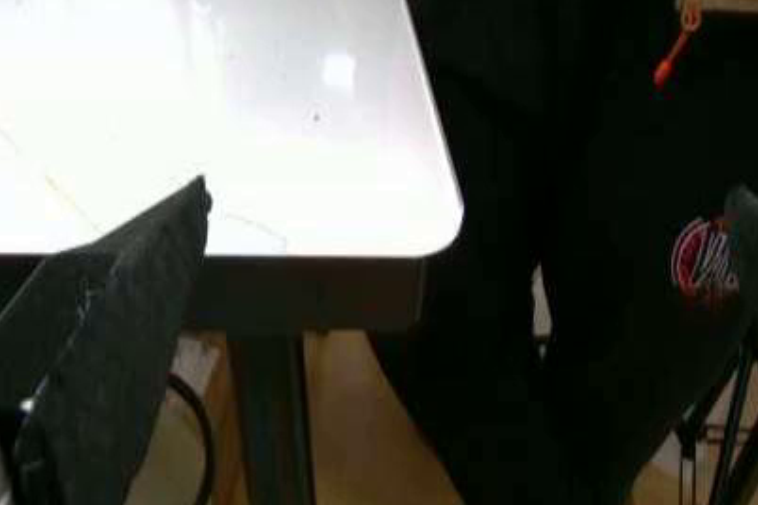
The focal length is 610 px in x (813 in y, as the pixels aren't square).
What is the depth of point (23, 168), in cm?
25.3
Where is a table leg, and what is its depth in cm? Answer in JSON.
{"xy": [266, 364], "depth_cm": 32.6}
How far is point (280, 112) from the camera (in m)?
0.305
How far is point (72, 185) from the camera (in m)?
0.249
